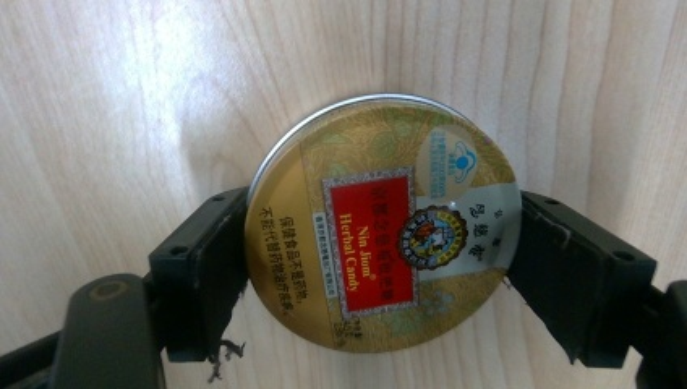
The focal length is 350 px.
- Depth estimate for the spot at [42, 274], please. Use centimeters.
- 10.4 cm
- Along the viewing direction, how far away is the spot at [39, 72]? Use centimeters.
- 8.3 cm
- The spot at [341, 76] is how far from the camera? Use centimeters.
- 9.2 cm
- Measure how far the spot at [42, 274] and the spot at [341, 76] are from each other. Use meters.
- 0.105 m
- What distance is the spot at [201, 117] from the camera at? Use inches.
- 3.6 in
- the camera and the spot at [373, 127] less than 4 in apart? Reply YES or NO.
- YES
